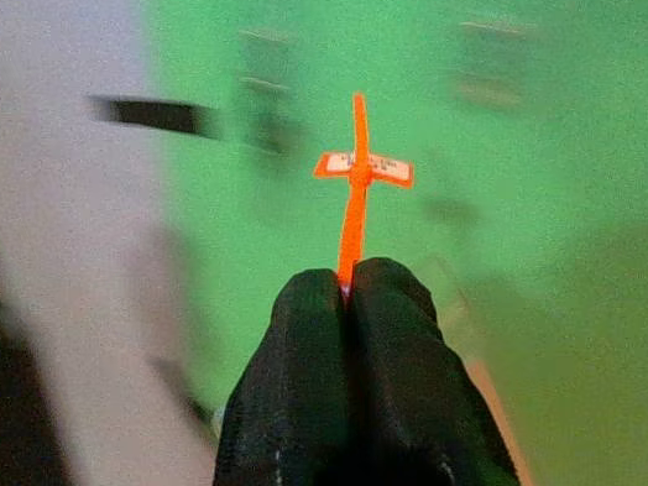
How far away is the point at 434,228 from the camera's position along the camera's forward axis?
18.0 cm

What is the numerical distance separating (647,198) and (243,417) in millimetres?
127

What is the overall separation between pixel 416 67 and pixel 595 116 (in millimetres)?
56

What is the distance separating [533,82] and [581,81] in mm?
12

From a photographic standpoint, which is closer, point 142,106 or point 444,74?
point 444,74

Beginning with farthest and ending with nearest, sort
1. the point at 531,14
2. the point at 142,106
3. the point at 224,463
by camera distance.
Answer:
the point at 142,106 > the point at 531,14 > the point at 224,463

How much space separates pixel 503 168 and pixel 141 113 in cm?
20.3

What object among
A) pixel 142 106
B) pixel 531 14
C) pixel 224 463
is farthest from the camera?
pixel 142 106

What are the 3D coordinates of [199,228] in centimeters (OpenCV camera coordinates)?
(-7.0, -0.8, 27.9)

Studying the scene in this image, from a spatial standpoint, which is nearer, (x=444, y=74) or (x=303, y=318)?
(x=303, y=318)

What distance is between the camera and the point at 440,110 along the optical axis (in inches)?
6.42

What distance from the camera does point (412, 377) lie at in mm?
64

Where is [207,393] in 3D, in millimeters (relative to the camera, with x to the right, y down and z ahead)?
(-83, 106, 350)

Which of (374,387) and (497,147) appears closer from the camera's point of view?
(374,387)

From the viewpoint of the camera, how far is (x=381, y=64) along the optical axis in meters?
0.171

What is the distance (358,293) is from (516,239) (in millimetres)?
96

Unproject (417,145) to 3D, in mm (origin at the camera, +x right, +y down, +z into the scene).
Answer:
(32, -34, 173)

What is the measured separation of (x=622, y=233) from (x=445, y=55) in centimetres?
7.3

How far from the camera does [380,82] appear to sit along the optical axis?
6.83 inches

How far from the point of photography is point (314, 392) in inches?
2.44

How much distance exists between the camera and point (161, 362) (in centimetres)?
38.0

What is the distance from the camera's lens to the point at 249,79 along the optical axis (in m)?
0.212

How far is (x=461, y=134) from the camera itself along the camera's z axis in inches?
6.35
